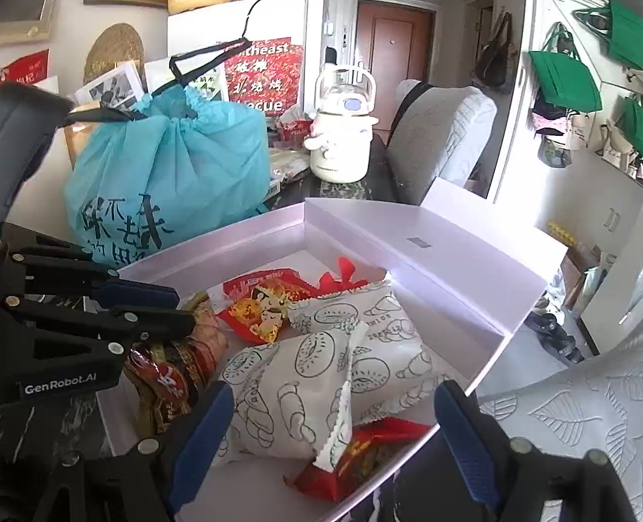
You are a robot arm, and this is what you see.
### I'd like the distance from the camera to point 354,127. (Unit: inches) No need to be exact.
17 inches

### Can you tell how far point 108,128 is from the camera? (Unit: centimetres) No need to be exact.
21 centimetres

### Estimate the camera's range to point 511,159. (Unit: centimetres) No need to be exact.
149 centimetres

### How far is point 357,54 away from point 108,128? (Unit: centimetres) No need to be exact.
379 centimetres

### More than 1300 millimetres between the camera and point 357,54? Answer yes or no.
yes

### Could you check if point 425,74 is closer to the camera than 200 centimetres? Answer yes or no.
no

